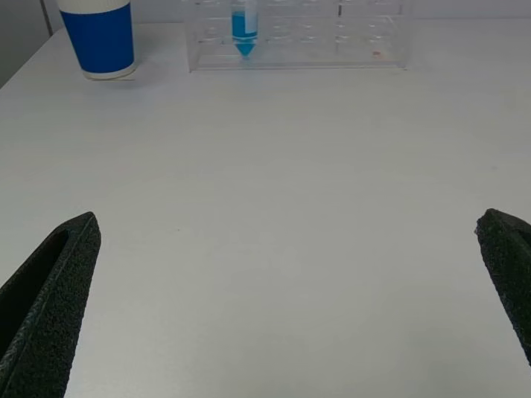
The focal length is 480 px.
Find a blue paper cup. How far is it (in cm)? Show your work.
Location: (94, 6)
Edge pixels: (67, 29), (131, 24)
Apparent size = sqrt((131 - 67)**2 + (29 - 24)**2) = 64 px
Real size ~ 6.4 cm
Depth = focal length * real size / apparent size = 480 * 6.4 / 64 = 48.0 cm
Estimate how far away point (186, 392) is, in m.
0.239
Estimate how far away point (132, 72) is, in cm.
53.5
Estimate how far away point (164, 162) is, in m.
0.395
